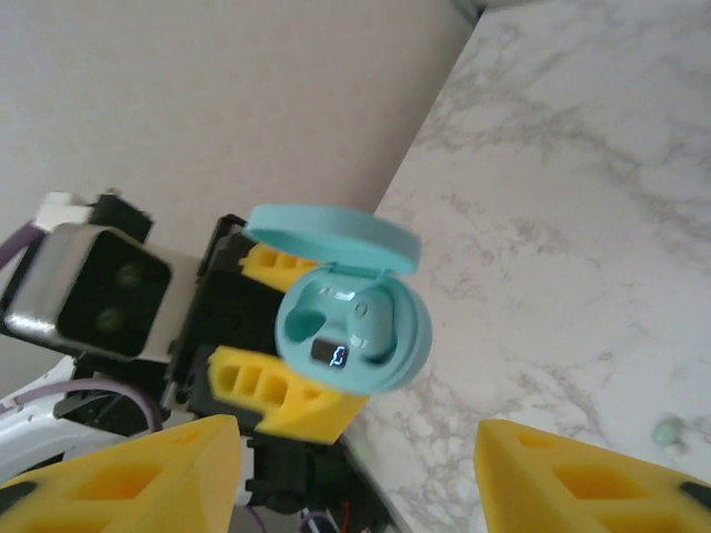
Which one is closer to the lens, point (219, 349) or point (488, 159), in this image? point (219, 349)
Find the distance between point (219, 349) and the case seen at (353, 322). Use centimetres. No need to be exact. 7 centimetres
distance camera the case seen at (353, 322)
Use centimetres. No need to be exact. 14 centimetres
